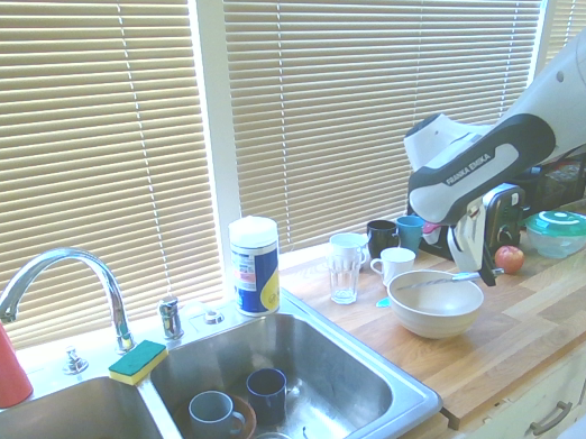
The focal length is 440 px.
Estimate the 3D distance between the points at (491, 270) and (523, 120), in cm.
42.1
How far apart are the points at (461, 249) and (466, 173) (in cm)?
21.2
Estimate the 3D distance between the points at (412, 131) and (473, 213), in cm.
18.6
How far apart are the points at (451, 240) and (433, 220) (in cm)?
10.6
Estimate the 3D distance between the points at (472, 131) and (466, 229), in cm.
16.3
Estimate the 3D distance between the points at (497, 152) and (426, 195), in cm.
13.5
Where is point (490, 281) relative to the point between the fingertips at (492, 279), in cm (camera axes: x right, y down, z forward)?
-0.9, 0.4, -0.8
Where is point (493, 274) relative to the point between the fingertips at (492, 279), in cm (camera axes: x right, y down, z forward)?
-1.0, -1.0, -2.3
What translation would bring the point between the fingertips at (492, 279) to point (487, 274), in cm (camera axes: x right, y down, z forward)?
-1.8, -1.0, -1.9
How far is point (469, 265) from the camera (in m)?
0.752
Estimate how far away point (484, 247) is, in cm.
83.7
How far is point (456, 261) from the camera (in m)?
0.759
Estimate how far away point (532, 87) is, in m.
0.484
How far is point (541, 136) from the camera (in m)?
0.472
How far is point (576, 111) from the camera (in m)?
0.449
